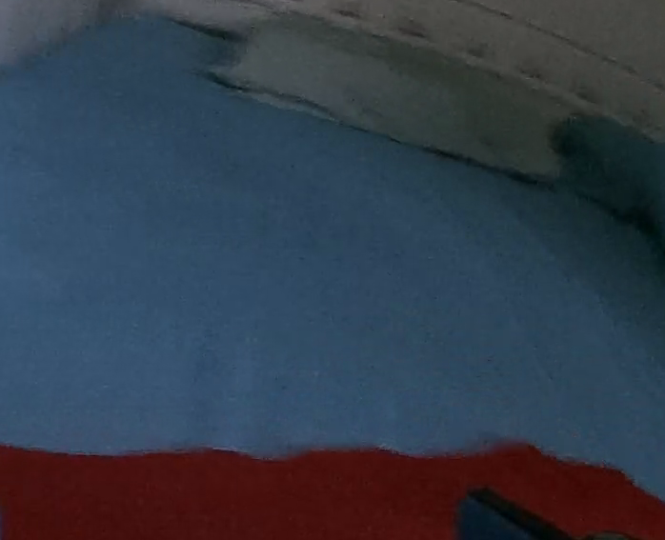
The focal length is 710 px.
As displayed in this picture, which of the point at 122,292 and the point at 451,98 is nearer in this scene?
the point at 122,292

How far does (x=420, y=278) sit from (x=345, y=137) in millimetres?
475

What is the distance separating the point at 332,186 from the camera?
0.923m

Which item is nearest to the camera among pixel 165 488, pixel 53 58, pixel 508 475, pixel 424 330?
pixel 165 488

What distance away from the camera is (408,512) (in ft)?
1.403

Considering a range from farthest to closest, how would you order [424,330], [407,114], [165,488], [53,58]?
[407,114] > [53,58] > [424,330] > [165,488]

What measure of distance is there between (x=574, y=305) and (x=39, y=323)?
24.90 inches

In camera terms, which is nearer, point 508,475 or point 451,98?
point 508,475

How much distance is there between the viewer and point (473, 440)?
526mm

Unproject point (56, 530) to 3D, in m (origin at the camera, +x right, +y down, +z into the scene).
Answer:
(-0.140, 0.133, 0.326)

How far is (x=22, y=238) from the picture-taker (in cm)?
56.0

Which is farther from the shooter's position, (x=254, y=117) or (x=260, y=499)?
(x=254, y=117)

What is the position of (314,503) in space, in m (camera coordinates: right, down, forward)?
(-0.009, 0.139, 0.406)

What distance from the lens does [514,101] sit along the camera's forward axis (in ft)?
4.667

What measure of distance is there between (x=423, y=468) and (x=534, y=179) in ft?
3.088

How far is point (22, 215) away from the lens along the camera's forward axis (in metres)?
0.590

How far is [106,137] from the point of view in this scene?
0.814m

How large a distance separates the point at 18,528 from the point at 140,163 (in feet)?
1.743

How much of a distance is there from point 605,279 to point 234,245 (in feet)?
1.899

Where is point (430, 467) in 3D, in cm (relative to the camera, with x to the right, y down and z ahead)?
(7.0, 13.6, 47.7)

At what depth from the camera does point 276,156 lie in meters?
0.955

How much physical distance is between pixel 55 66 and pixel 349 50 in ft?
1.950

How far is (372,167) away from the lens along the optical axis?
3.466ft
